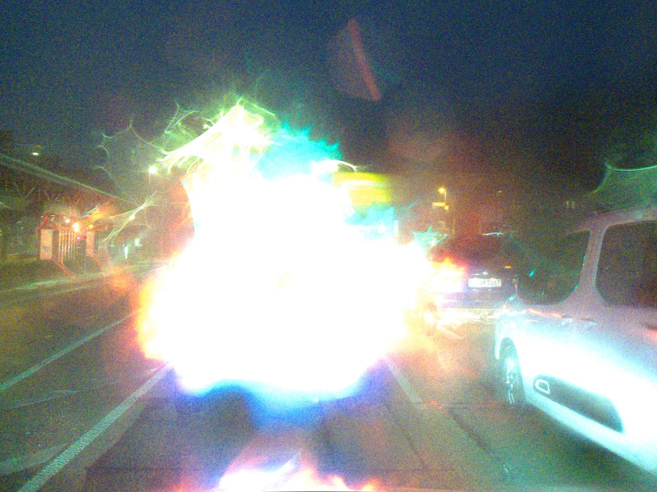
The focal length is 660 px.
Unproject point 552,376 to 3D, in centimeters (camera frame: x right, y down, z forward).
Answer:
(176, 97, 524)

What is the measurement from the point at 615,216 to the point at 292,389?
8.87 feet

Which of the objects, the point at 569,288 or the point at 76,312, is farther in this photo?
the point at 76,312

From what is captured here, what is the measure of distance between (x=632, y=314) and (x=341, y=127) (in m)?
46.1

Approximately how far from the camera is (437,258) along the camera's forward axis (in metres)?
10.8

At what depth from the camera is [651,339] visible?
3.85m

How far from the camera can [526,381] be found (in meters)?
5.97

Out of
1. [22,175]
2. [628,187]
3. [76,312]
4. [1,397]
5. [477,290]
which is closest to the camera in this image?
[628,187]

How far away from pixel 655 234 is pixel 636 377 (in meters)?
0.82

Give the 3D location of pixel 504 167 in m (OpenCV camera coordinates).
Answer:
(10.24, -4.36, 38.81)

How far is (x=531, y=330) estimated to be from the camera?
5.80 m

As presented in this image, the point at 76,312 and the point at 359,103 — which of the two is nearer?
the point at 76,312

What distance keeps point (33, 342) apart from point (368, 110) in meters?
41.2

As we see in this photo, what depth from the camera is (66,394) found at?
6656 millimetres

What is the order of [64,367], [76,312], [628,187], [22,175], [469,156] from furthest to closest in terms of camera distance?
[469,156] → [22,175] → [76,312] → [64,367] → [628,187]

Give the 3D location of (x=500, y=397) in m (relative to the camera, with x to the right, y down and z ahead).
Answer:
(1.70, 1.43, 6.61)

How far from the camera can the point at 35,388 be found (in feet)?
22.2

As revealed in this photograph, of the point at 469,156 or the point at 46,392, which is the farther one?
the point at 469,156

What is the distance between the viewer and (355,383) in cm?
543

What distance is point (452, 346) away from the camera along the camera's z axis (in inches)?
415

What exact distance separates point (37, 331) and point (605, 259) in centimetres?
969

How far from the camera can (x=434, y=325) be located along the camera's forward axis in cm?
1072

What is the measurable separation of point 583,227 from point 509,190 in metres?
33.6
